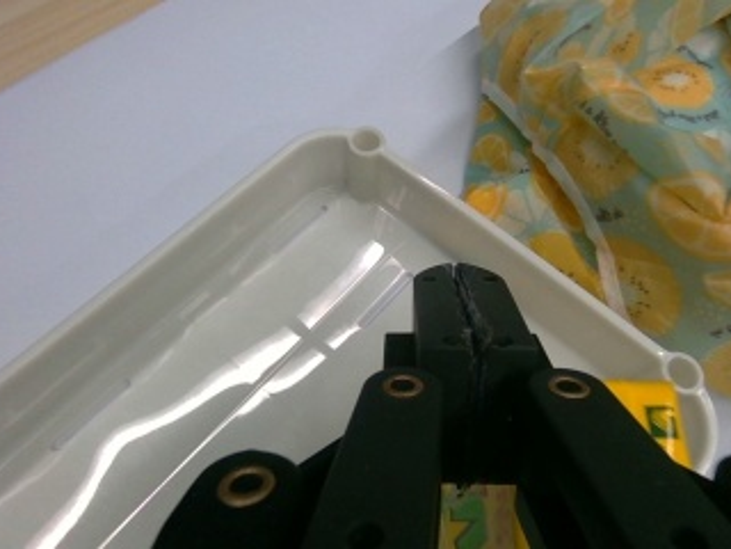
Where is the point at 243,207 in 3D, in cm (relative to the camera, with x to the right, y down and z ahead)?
(-5.2, -2.9, 21.8)

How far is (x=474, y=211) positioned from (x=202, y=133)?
0.512 ft

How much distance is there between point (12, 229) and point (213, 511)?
0.813 feet

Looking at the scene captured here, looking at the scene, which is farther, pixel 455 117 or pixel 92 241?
pixel 455 117

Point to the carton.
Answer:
(647,412)

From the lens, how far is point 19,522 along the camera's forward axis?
19.1 centimetres

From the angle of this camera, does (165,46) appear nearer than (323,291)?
No

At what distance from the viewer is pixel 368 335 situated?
0.22 m

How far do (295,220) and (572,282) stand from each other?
131 mm

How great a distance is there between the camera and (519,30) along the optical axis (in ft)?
0.79

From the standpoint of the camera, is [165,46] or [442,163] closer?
[442,163]

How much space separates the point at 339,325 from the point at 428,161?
0.10m

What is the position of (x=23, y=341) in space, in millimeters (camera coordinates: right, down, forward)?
(-145, 29, 225)

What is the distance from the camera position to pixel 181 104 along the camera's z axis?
282 millimetres

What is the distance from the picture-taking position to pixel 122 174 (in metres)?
0.26

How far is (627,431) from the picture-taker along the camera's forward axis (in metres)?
0.06

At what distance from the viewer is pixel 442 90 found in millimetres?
288

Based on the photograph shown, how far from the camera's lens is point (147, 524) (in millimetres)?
191
